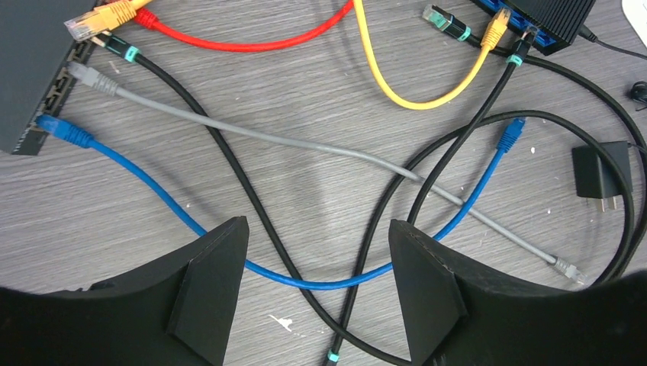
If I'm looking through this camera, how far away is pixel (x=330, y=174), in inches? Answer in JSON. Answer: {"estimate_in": 11}
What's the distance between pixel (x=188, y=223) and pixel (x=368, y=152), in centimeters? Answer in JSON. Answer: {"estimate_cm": 16}
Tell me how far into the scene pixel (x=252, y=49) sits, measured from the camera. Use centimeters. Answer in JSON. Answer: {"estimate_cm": 26}
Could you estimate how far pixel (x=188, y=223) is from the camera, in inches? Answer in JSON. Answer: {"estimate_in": 9}
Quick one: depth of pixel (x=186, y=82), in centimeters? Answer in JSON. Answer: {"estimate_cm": 26}
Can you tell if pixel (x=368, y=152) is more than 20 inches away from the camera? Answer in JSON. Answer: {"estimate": false}
